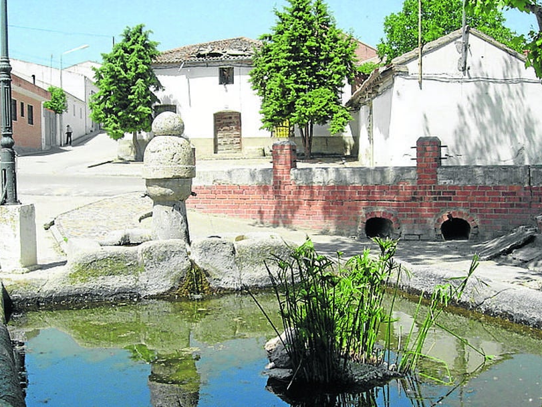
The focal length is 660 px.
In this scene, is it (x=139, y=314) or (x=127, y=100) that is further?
(x=127, y=100)

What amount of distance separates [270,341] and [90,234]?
629 cm

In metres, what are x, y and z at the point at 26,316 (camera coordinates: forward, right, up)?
(6.68, -2.45, -1.13)

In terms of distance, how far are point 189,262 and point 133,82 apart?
26160 mm

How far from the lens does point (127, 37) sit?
33.1 metres

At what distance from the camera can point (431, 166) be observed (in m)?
11.7

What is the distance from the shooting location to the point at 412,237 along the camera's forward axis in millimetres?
11879

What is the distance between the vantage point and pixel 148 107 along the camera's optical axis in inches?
1258

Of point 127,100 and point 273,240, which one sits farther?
point 127,100

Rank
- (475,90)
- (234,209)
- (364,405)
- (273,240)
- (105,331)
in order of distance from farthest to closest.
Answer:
(475,90) → (234,209) → (273,240) → (105,331) → (364,405)

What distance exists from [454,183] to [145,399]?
8394 millimetres

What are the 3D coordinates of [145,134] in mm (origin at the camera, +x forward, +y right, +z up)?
(34405, -6497, 3577)

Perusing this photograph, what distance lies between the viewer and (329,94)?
28.0 m

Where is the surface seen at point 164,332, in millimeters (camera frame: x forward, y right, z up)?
(6212, -992, -1201)

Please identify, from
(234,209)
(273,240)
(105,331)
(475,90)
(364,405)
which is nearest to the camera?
(364,405)

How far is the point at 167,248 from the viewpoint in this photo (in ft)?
24.0

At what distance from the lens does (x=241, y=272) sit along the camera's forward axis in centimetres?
771

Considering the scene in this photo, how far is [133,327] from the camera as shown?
6369 millimetres

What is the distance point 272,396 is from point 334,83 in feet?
82.0

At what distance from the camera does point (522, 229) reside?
9796 millimetres

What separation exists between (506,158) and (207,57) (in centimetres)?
1889

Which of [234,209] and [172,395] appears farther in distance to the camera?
[234,209]

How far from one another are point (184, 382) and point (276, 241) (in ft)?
10.2
